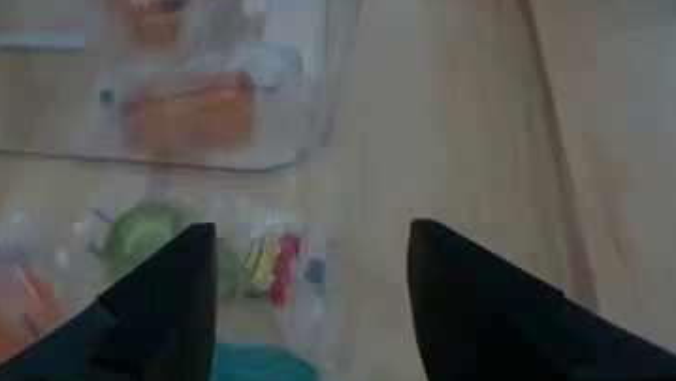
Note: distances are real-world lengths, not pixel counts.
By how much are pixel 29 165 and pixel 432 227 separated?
152mm

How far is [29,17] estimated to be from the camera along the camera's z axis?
0.791ft

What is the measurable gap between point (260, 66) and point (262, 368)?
0.11 meters

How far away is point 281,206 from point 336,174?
2.2cm

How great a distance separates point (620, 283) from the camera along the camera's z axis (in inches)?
7.59

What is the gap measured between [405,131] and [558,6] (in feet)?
0.34

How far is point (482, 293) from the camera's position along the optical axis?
0.265ft

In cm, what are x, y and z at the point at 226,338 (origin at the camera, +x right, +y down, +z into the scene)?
(-3.1, 4.0, 16.8)

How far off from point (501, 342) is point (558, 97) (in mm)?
182

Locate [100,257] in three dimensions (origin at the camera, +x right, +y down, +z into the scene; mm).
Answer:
(-71, 20, 178)

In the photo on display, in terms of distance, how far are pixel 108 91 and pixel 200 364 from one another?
15.6 centimetres

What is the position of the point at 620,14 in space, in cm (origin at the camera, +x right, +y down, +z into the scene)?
(11.7, -7.4, 27.1)

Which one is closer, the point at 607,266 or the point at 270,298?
the point at 270,298

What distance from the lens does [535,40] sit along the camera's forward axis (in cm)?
25.7

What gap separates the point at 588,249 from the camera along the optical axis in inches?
7.84

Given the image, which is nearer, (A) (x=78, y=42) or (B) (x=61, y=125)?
(B) (x=61, y=125)

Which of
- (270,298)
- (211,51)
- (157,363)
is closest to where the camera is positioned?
(157,363)

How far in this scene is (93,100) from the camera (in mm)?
214

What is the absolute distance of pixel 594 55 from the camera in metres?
0.25

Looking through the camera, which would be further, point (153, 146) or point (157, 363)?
point (153, 146)

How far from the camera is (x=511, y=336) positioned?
0.241ft

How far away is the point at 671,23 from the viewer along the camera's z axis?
270mm

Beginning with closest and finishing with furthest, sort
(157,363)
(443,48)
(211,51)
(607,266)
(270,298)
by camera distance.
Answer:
(157,363), (270,298), (607,266), (211,51), (443,48)
